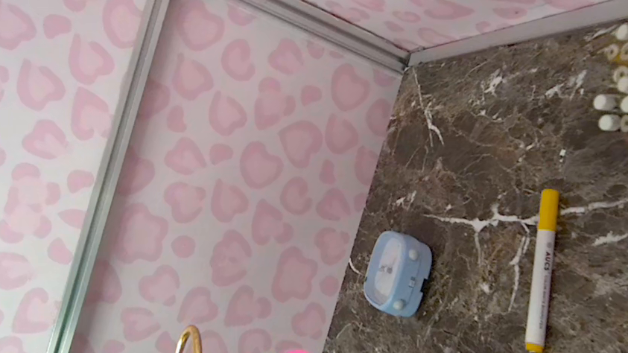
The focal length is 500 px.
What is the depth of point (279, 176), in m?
0.824
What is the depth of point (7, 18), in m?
0.683
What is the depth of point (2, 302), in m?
0.722
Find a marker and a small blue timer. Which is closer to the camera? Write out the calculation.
Marker: pixel (538, 304), depth ≈ 44.5 cm
Small blue timer: pixel (399, 266), depth ≈ 58.6 cm
Comparison: 44.5 < 58.6
Closer: marker
